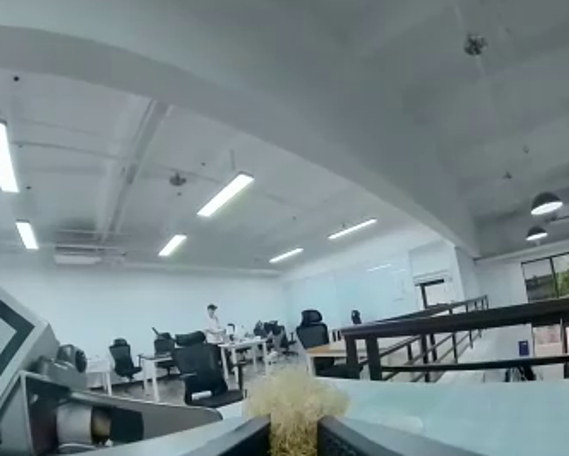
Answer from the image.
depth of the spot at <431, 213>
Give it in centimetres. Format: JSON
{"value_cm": 317.8}
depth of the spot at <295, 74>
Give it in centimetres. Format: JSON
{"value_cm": 176.4}
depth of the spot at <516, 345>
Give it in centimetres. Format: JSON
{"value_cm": 418.3}
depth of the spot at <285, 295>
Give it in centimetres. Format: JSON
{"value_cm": 645.9}
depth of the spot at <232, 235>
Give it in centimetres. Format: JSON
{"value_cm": 663.1}
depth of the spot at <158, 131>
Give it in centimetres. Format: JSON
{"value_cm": 333.5}
